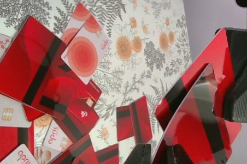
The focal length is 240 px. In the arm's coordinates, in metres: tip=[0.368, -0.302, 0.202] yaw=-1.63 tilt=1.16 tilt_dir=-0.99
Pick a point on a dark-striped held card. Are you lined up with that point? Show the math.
Dark-striped held card: pixel (196, 126)
Where the gripper would land if it went straight down: (159, 155)
Error right in the image ~ 0.024 m
Error up in the image ~ 0.010 m
Image right, in the arm's axes = (cos(yaw), sin(yaw)) = (cos(-1.63), sin(-1.63)) = (-0.059, -0.998)
Image up, in the arm's axes = (-sin(yaw), cos(yaw)) = (0.998, -0.059)
Move = error right * image right + error up * image up = 0.024 * (-0.059, -0.998) + 0.010 * (0.998, -0.059) = (0.009, -0.025) m
New position = tip + move = (0.368, -0.302) + (0.009, -0.025) = (0.377, -0.327) m
Length of the move = sqrt(0.009**2 + (-0.025)**2) = 0.027 m
Lined up (within 0.02 m)? 0.027 >= 0.02, so no
